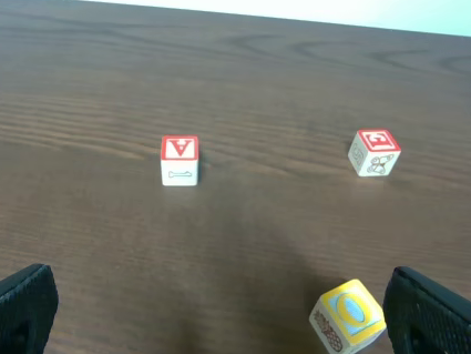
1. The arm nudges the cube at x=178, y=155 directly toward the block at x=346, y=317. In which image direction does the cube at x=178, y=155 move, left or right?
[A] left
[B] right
B
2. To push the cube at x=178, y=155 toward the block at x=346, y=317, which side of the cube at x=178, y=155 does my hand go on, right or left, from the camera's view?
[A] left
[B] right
A
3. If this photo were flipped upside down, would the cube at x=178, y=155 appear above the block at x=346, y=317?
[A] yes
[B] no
B
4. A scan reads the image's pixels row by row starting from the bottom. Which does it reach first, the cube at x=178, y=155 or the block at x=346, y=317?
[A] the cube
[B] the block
B
